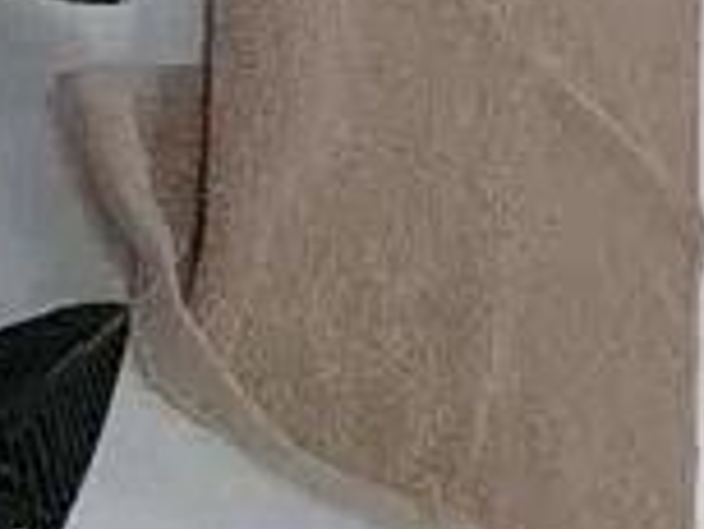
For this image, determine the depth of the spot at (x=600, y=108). 42 cm.
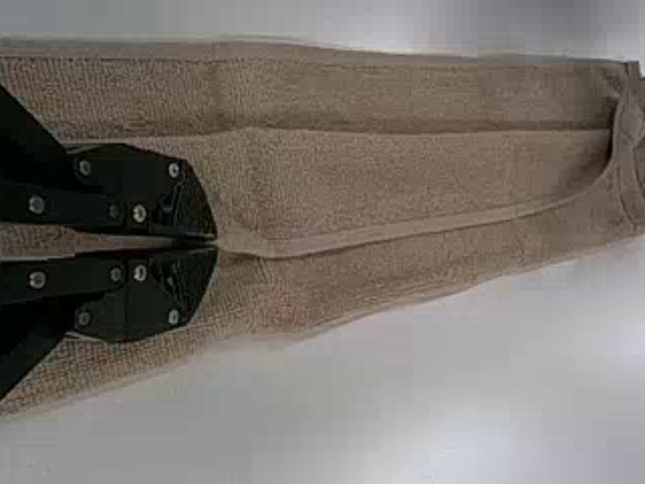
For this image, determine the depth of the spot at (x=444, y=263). 28 cm.
